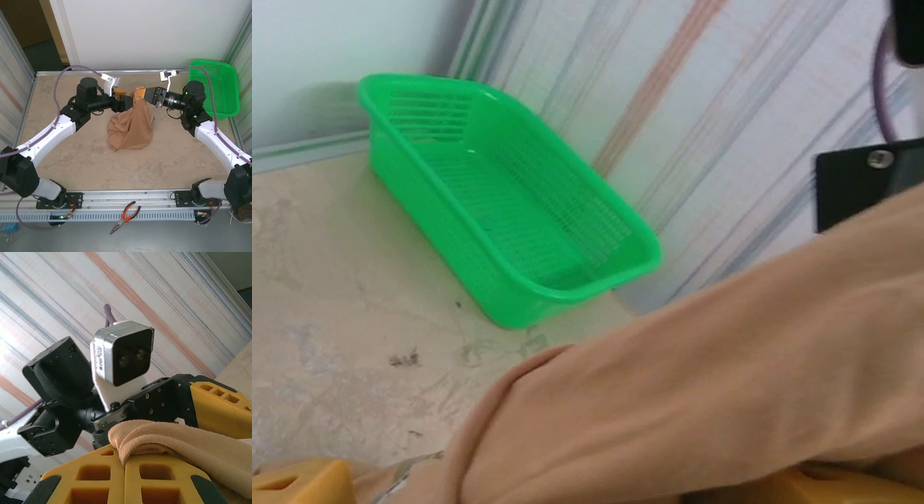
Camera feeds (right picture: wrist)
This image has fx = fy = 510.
Question: What move in the gripper's own frame would carry the fingertips to the shirt seen at (712,385)?
Answer: 1.0 in right, 1.0 in up and 0.3 in back from the fingertips.

